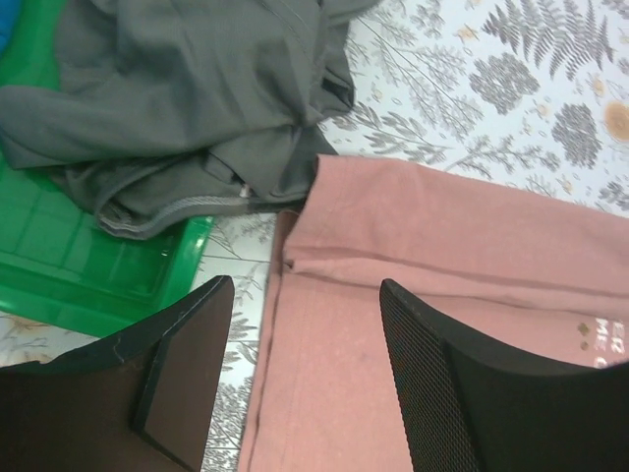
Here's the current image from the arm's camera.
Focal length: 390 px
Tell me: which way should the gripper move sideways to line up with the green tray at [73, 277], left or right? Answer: left
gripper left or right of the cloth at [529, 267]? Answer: left
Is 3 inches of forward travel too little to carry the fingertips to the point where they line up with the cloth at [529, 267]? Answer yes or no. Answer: yes
